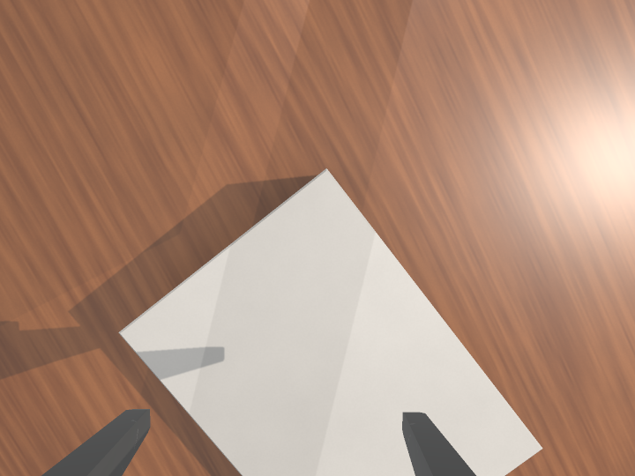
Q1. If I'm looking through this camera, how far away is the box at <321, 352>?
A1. Its depth is about 187 millimeters.

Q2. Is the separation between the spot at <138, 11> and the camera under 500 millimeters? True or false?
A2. true

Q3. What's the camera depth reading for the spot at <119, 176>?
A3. Around 241 millimeters.

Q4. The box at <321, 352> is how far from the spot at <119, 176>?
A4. Around 149 millimeters, point to point.

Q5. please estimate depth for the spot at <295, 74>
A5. That's 237 millimeters.

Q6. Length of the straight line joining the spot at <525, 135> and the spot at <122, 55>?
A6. Roughly 224 millimeters.

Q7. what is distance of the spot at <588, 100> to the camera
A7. The spot at <588, 100> sits about 240 millimeters away.

